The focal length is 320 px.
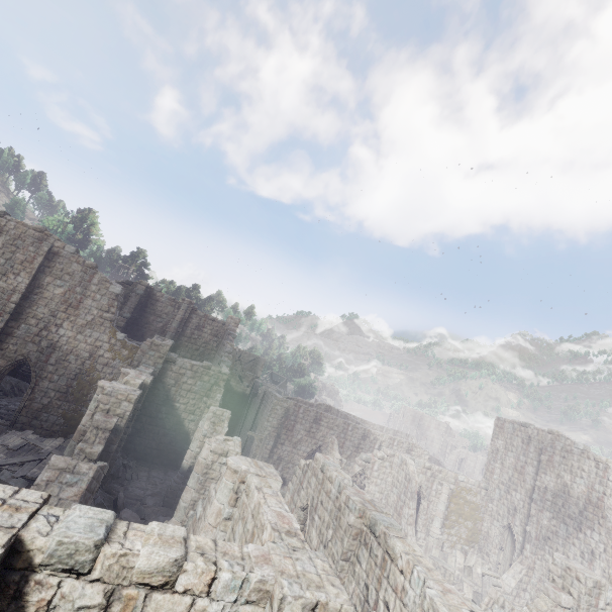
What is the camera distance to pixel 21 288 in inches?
806

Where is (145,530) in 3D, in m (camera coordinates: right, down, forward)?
(-2.55, 3.59, 5.21)

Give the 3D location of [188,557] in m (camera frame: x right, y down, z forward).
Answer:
(-1.78, 3.83, 4.97)

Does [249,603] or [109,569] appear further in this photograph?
[249,603]

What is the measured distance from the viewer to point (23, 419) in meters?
20.4

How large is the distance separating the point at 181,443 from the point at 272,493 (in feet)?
56.8

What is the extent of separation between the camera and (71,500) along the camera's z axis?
9640 mm

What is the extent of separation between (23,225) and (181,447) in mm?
18079

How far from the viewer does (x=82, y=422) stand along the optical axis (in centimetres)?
1311

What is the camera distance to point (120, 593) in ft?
15.0

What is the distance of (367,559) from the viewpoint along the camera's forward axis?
974cm

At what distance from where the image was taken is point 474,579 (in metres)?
19.6

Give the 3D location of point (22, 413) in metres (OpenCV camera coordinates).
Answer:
(-17.63, 6.72, 20.37)

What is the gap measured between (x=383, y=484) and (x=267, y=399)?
1240cm

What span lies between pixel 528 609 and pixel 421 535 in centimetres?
1516

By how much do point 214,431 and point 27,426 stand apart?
39.4 ft

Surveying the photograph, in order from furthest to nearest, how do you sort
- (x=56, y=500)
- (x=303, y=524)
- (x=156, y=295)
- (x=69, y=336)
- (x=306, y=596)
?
(x=156, y=295) > (x=69, y=336) > (x=303, y=524) > (x=56, y=500) > (x=306, y=596)

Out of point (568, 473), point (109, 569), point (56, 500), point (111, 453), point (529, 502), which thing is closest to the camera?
point (109, 569)

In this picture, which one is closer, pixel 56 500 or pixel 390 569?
pixel 390 569

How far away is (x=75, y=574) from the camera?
4.42m

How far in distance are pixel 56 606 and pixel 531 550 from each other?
30375 millimetres

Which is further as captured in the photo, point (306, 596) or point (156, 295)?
point (156, 295)

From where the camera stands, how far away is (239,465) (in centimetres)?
967
